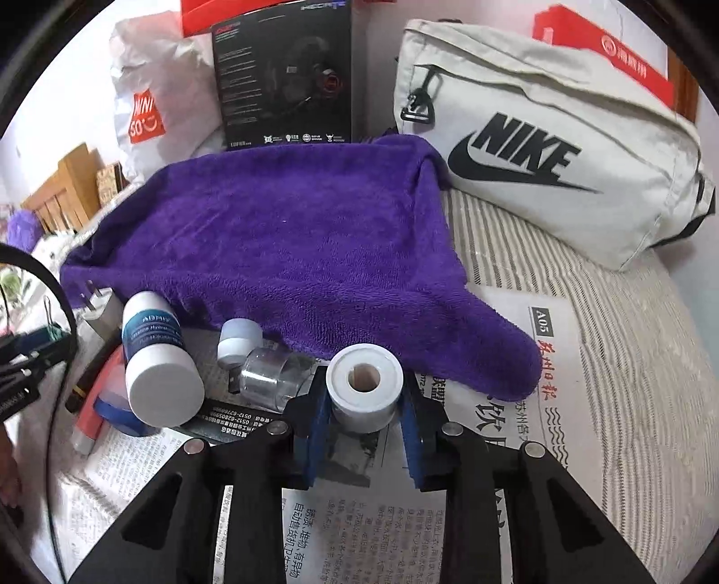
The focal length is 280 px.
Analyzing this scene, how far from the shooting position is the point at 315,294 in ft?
0.374

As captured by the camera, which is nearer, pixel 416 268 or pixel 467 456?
pixel 467 456

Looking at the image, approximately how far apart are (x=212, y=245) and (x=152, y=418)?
0.147 meters

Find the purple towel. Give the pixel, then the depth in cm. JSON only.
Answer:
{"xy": [287, 242], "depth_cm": 19.0}

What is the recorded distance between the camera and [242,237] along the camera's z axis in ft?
0.645

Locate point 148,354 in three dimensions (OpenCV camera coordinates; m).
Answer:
(-0.086, 0.019, 0.084)

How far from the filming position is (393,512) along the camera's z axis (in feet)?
0.290

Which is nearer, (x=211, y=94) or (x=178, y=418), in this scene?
(x=178, y=418)

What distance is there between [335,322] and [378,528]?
0.090m

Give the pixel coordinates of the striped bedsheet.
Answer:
[629, 341]

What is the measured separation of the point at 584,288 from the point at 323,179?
0.261 meters

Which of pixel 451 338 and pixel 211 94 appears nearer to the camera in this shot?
pixel 451 338

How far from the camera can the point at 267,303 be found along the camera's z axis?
119 millimetres

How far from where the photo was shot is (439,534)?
8.0 centimetres

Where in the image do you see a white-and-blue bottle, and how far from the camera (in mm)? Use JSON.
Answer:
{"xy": [155, 359], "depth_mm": 83}

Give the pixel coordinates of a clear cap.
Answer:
[269,375]

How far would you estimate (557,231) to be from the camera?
206mm

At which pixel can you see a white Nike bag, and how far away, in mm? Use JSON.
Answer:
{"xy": [548, 148], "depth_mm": 165}

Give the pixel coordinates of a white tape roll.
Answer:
(364,386)

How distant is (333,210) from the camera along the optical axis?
219 millimetres

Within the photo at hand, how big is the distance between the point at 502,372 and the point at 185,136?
481mm

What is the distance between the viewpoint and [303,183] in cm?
25.5

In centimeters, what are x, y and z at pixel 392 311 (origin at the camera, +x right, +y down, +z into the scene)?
(1.1, 0.2, 11.2)
